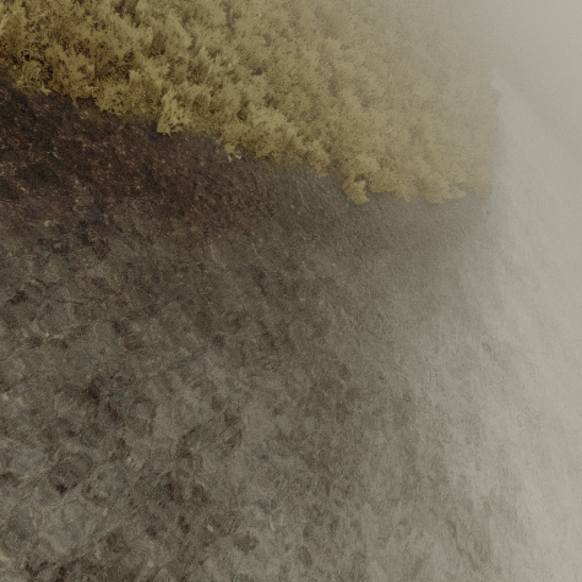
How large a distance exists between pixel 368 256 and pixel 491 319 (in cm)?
524

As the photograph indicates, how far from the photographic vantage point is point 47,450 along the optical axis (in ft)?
10.4

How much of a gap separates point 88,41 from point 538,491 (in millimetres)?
11748

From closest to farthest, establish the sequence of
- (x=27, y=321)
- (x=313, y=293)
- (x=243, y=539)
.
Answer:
(x=27, y=321), (x=243, y=539), (x=313, y=293)

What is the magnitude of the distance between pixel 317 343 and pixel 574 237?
89.4 feet

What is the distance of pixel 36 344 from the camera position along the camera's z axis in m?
3.41

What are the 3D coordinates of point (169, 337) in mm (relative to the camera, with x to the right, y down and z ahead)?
(-1373, 529, 4324)

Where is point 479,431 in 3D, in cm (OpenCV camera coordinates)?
(380, 287, 818)

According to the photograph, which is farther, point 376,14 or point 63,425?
point 376,14

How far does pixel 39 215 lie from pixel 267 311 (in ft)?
9.71

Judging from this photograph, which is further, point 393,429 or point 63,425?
point 393,429

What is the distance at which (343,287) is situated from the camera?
22.8ft

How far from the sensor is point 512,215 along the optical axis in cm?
1740

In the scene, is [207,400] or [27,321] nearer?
[27,321]

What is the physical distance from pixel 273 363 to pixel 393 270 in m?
4.21

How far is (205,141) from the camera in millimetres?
5971

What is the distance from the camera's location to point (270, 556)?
163 inches

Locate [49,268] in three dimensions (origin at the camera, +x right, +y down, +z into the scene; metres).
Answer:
(-2.39, -0.21, 3.73)

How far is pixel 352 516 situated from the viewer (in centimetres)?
509

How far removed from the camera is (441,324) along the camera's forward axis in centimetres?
890

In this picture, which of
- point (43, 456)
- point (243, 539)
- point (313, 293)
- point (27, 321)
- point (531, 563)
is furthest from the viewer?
point (531, 563)

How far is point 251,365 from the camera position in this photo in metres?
4.94
